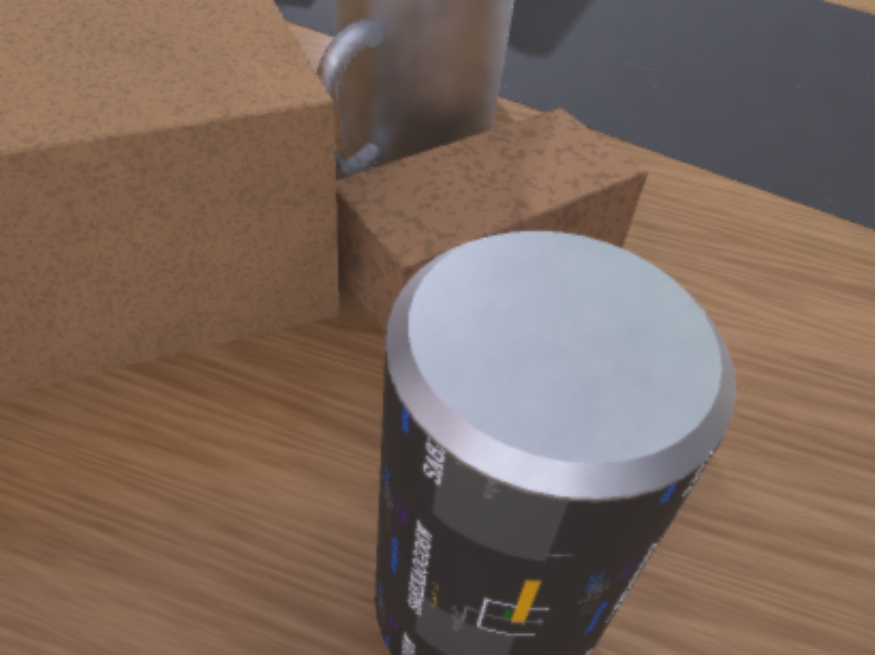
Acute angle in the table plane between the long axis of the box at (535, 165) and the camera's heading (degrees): 51°
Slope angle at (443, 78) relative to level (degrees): 89°
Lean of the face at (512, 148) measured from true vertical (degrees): 90°
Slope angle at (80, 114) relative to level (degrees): 0°
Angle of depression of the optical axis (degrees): 47°
